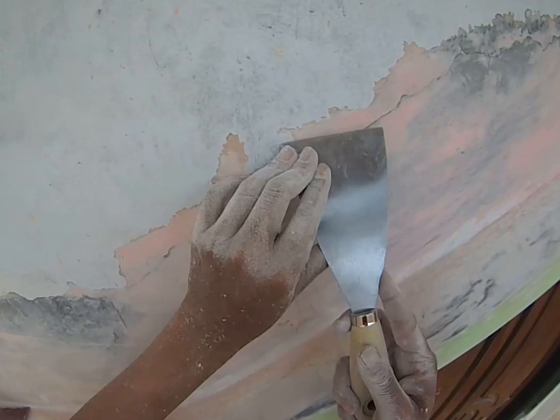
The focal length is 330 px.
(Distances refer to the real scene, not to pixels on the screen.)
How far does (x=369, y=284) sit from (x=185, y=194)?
0.460ft

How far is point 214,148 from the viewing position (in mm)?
211

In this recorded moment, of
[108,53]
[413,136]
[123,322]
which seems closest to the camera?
[108,53]

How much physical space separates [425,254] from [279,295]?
7.68 inches

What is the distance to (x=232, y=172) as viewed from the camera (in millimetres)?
221

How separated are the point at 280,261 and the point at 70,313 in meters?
0.23

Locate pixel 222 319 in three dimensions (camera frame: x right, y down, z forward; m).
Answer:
(-0.035, 0.069, 0.197)

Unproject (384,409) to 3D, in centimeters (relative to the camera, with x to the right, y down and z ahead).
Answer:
(7.0, 12.1, 16.9)

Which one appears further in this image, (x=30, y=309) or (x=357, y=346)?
(x=30, y=309)

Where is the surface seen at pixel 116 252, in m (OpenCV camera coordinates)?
(-0.128, 0.033, 0.234)

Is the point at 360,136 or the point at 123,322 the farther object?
the point at 123,322

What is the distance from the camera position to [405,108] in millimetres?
223

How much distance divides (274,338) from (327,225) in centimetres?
16.8

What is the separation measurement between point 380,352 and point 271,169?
138 mm

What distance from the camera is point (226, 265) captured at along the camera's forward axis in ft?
0.58

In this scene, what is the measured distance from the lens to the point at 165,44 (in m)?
0.17

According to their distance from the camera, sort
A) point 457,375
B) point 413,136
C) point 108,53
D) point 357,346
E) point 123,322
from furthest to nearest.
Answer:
point 457,375 → point 123,322 → point 413,136 → point 357,346 → point 108,53

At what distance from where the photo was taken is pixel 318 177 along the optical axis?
0.682ft

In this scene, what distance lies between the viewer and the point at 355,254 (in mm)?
212

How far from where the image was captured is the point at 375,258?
21.1 centimetres

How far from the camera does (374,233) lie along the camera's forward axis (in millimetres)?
213

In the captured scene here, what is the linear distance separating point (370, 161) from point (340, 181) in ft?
0.08
